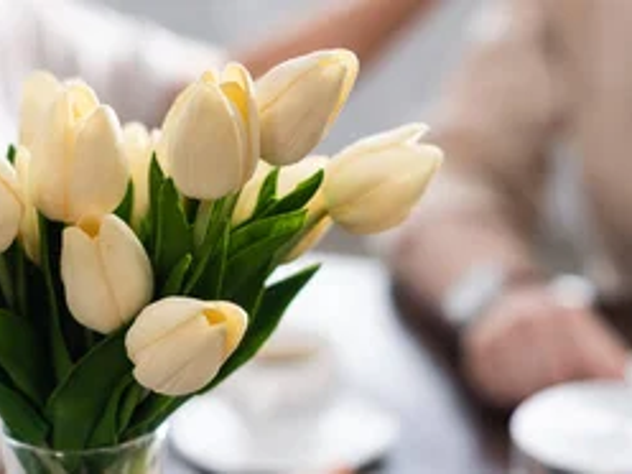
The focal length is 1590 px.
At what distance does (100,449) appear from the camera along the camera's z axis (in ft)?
2.08

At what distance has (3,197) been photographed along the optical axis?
57 cm

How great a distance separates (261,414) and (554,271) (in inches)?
71.3

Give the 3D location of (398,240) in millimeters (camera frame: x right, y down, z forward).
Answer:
(80, 4, 1535)

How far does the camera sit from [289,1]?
290 centimetres

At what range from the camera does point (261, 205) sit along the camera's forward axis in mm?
649

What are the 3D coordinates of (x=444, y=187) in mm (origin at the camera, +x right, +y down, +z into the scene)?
(133, -51, 1641)

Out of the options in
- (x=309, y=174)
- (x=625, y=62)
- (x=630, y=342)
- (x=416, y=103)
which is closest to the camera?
(x=309, y=174)

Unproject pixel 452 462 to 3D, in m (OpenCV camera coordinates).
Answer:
(0.09, 0.16, 1.10)

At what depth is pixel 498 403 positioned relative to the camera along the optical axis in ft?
3.92

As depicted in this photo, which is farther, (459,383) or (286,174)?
(459,383)

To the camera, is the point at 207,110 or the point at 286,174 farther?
the point at 286,174

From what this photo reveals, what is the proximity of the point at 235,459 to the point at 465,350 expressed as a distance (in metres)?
0.28

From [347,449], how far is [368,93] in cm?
187

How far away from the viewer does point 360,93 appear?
291 centimetres

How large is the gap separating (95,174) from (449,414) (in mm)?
654

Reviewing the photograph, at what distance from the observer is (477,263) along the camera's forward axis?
1.47 metres

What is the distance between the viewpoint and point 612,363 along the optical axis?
123cm

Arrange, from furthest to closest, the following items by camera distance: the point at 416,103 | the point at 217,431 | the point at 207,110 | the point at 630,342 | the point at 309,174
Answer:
the point at 416,103
the point at 630,342
the point at 217,431
the point at 309,174
the point at 207,110

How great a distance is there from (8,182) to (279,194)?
0.13 m

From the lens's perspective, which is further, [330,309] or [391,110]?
[391,110]

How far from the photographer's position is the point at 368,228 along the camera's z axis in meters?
0.66

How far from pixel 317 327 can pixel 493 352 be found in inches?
6.2
